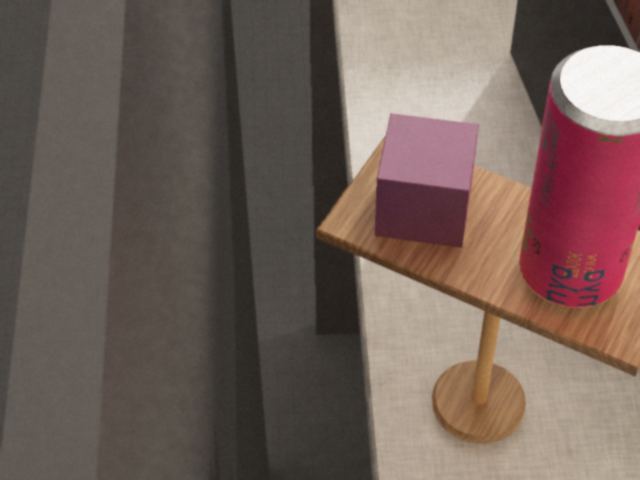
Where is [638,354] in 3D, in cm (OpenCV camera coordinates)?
(15.4, 5.6, 64.5)

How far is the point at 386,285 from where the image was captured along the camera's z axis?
87.4 centimetres

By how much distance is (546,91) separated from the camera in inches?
36.83

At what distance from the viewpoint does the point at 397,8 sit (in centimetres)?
104.1

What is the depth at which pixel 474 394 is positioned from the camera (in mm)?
802

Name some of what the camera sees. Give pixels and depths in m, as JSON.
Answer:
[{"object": "block", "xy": [425, 180], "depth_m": 0.655}]

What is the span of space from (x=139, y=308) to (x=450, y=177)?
1.053 feet

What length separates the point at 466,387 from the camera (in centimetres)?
81.5

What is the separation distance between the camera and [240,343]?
104.6 centimetres

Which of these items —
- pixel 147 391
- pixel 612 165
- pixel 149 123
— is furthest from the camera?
pixel 612 165

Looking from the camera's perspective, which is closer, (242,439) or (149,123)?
(149,123)

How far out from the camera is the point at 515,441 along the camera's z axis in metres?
0.801

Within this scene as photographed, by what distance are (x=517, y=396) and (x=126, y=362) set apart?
1.694 ft

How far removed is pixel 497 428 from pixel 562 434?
4.1 centimetres

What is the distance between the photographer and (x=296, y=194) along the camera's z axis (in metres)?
2.136

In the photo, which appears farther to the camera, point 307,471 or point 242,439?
point 307,471

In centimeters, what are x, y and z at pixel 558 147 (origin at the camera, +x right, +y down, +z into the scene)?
(10.4, -4.1, 58.3)

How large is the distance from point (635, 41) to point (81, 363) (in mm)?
640
